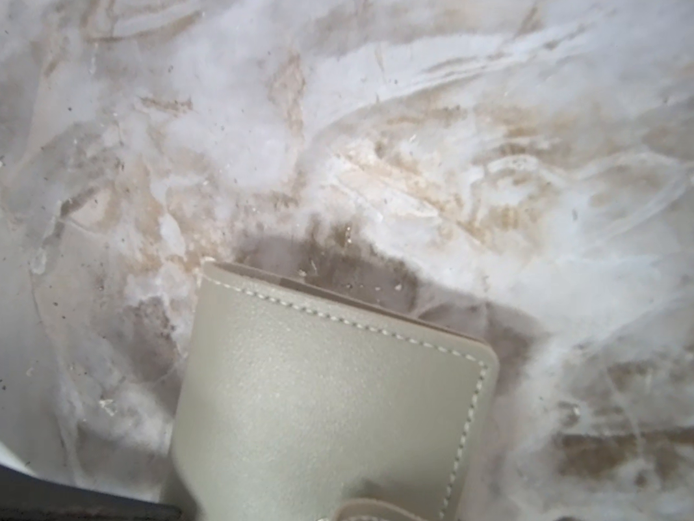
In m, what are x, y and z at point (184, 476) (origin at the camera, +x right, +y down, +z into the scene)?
(-0.044, 0.055, 0.113)

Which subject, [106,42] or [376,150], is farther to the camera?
[106,42]

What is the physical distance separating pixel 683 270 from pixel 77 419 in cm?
17.4

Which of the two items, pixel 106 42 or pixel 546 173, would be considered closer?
pixel 546 173

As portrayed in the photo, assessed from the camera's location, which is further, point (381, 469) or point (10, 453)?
point (10, 453)

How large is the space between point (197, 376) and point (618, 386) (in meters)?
0.10

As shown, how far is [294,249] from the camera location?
4.76 inches

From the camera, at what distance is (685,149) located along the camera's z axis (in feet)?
0.32

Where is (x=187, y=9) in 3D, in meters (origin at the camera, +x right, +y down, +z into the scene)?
(-0.047, -0.067, 0.133)

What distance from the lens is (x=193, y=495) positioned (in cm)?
11.1

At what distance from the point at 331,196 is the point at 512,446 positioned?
2.93 inches

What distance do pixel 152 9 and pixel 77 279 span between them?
8.2 cm

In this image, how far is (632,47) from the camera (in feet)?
0.34

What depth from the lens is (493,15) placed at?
0.11 m

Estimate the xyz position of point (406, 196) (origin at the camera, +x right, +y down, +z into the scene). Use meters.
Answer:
(0.015, -0.014, 0.113)

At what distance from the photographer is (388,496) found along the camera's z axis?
95 millimetres

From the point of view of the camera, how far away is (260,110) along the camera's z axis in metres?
0.12

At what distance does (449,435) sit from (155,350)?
0.09 metres

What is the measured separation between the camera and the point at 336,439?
99mm

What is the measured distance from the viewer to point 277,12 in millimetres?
125

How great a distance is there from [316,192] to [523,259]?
5.5 cm
